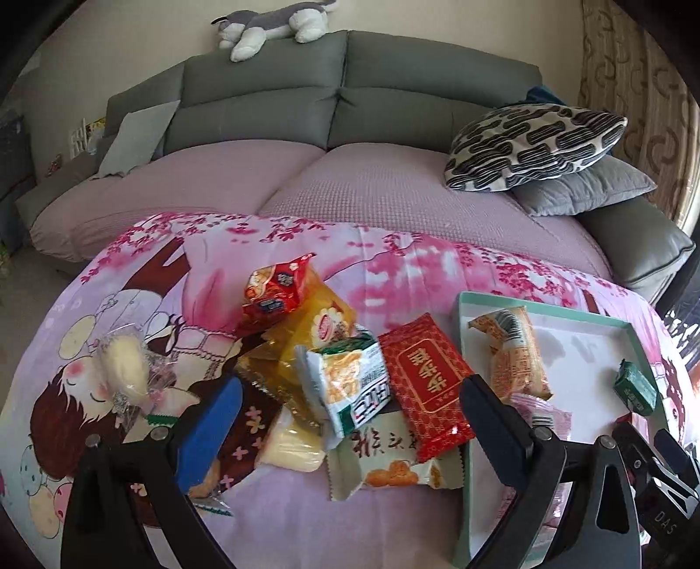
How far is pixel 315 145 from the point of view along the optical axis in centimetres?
80.8

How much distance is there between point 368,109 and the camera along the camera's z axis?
2.352 feet

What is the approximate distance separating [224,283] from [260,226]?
0.412ft

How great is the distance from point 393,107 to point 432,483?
938 mm

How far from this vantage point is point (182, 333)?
0.21 metres

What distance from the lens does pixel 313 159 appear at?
2.321 ft

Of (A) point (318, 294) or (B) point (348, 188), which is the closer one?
(A) point (318, 294)

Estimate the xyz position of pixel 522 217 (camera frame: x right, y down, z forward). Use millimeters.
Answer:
(319, -155, 401)

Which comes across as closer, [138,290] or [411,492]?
[411,492]

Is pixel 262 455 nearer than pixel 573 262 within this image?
Yes

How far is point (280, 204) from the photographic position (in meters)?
0.44

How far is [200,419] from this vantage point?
7.1 centimetres

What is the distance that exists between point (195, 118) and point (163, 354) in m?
1.07

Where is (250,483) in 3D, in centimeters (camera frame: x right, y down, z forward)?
(-6.5, 12.0, 13.9)

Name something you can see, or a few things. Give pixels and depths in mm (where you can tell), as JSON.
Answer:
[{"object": "clear-wrapped pale bun", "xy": [124, 363]}, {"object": "cartoon-printed pink cloth", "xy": [131, 271], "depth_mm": 259}, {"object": "yellow bag", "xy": [320, 324], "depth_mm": 182}, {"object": "white-and-green noodle-snack bag", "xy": [350, 385], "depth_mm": 149}, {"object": "small red bag", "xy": [276, 288], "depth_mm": 217}, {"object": "grey sofa", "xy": [341, 97], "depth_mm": 739}]

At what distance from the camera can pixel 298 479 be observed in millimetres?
145

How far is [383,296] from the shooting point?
264 mm

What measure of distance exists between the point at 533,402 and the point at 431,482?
0.10m
